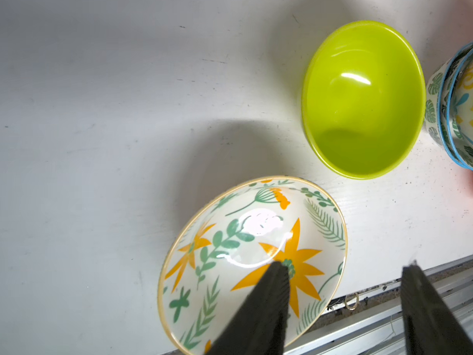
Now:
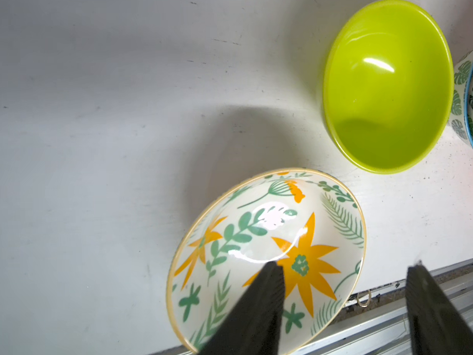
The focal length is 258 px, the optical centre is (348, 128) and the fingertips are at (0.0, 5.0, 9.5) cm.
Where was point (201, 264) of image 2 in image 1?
[191, 269]
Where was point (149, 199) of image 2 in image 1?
[141, 209]
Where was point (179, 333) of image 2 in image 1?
[170, 335]
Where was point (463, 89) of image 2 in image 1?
[436, 99]
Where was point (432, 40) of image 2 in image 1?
[404, 56]
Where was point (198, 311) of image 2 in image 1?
[188, 313]
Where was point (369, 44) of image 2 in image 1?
[346, 60]
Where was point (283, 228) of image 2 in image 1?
[270, 234]
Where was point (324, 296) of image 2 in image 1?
[309, 297]
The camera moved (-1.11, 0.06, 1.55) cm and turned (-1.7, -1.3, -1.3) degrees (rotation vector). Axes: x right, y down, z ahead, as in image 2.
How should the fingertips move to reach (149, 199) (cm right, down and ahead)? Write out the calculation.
Match in image 1: (141, 209)
Lens distortion: small
Corrected for the turn = (141, 209) rotated by (1.7, 1.3, 1.3) degrees = (150, 195)
Disparity in y = 195 - 199 = -4 px, too small to triangulate
Depth by eye ≈ 16.8 cm
Right of the camera ≈ -13.0 cm
Down from the camera ≈ 4.3 cm
From the fingertips = (right, down, depth) - fingertips = (-13.0, 4.3, 16.8) - (0.0, 5.0, 9.5) = (-13.0, -0.7, 7.3) cm
Would the fingertips close on that exact spot? no
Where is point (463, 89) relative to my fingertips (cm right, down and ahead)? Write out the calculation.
Match in image 1: (436, 99)
Lens distortion: small
Corrected for the turn = (436, 99) rotated by (1.7, 1.3, 1.3) degrees = (444, 93)
Disparity in x = 444 - 463 = -19 px
Pixels from centre = 444 - 348 = 96 px
Depth = (focal length · move right - pixels from centre · move ahead) / disparity = (258 · (-1.11) - 96 · 1.55) / (-19) = (-286.38 - 148.8) / (-19) = -435.18 / (-19) = 22.9 cm
Right of the camera ≈ 10.2 cm
Down from the camera ≈ -3.2 cm
From the fingertips = (right, down, depth) - fingertips = (10.2, -3.2, 22.9) - (0.0, 5.0, 9.5) = (10.2, -8.2, 13.4) cm
Would the fingertips close on that exact spot? no
